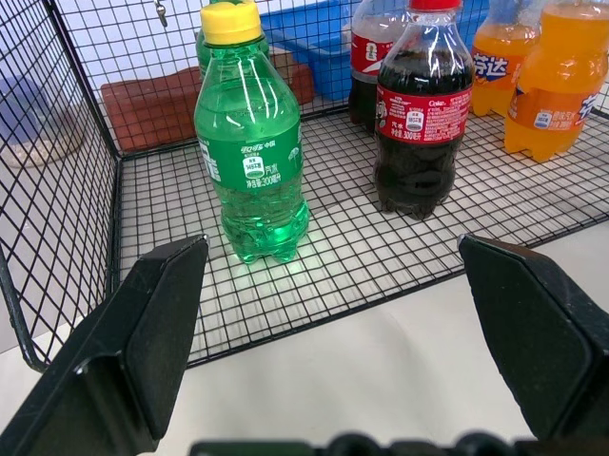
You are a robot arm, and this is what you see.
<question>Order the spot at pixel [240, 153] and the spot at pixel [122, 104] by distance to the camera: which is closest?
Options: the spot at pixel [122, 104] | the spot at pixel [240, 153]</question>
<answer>the spot at pixel [240, 153]</answer>
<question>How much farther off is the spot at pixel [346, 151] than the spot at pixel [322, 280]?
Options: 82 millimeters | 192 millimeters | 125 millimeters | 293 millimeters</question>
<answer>125 millimeters</answer>
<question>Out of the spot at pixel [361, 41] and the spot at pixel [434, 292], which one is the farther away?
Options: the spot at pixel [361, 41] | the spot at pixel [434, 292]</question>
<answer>the spot at pixel [361, 41]</answer>
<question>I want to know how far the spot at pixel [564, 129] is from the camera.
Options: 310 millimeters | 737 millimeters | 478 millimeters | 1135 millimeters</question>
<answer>310 millimeters</answer>
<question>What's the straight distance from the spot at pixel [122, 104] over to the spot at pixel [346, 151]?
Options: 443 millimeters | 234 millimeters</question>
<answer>234 millimeters</answer>
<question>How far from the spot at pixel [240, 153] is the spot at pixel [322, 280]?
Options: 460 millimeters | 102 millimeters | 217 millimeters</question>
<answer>102 millimeters</answer>
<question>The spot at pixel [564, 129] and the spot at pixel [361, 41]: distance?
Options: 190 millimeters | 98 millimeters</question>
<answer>190 millimeters</answer>
